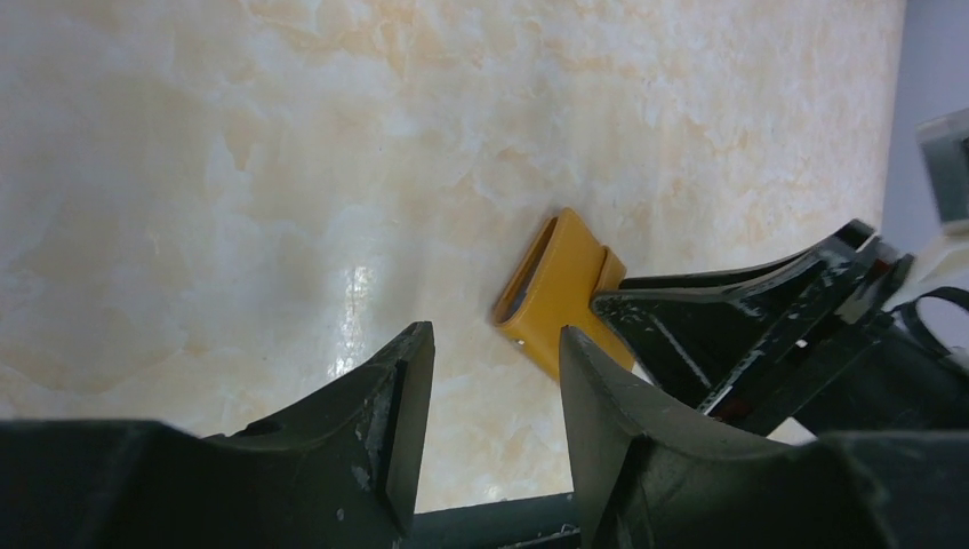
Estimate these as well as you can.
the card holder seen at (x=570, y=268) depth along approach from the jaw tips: 9 cm.
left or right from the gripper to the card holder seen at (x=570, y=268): Right.
